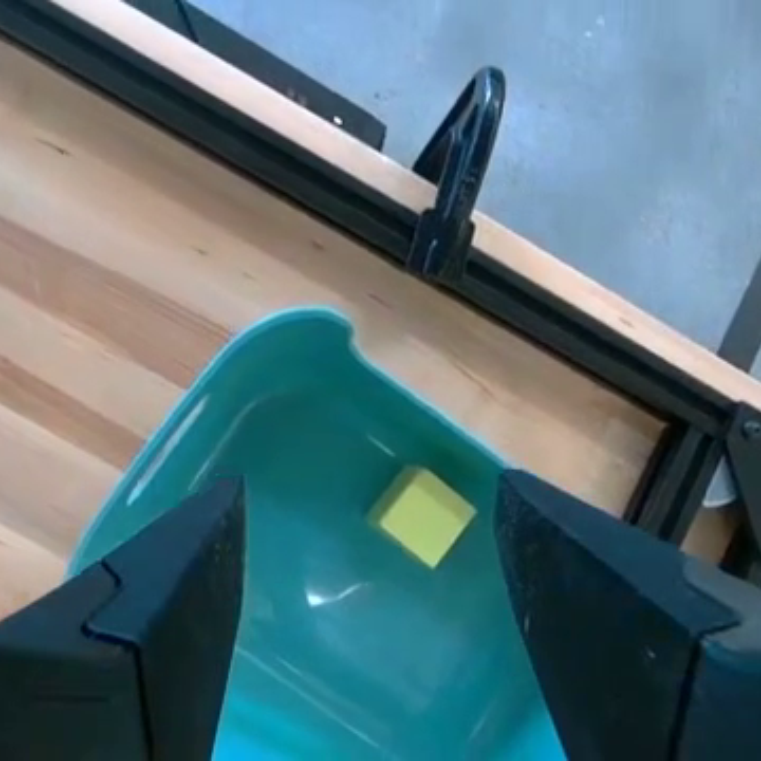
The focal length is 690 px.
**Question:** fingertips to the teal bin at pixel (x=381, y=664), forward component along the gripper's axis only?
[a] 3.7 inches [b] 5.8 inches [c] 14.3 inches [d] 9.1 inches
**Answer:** [b]

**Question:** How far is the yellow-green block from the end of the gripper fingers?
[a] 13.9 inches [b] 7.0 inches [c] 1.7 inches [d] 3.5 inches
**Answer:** [b]

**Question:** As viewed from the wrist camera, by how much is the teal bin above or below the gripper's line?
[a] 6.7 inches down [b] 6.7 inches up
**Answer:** [a]

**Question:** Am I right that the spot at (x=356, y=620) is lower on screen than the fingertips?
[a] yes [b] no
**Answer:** [a]

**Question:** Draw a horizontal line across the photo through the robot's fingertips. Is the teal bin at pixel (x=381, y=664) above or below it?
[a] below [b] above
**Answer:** [a]

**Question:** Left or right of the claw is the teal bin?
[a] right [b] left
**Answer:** [a]

